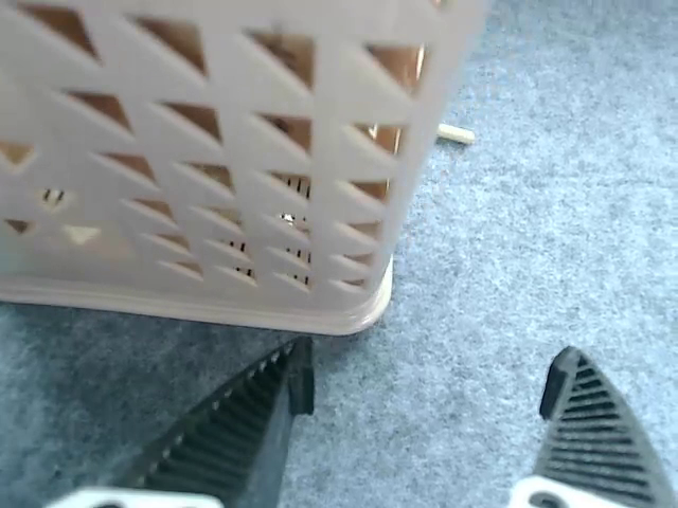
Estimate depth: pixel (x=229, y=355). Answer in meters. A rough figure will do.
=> It's roughly 0.17m from the lens.
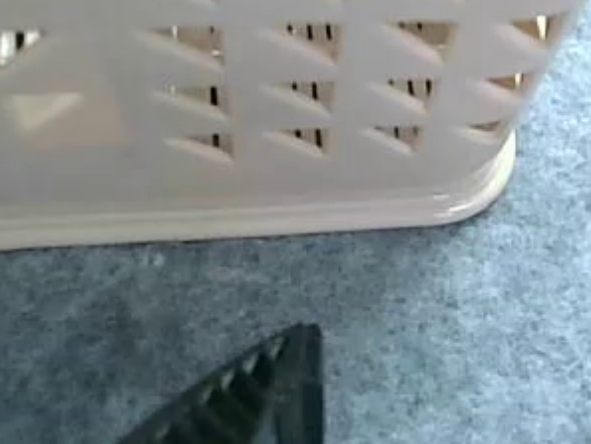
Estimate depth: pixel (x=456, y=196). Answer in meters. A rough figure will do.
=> It's roughly 0.18m from the lens.
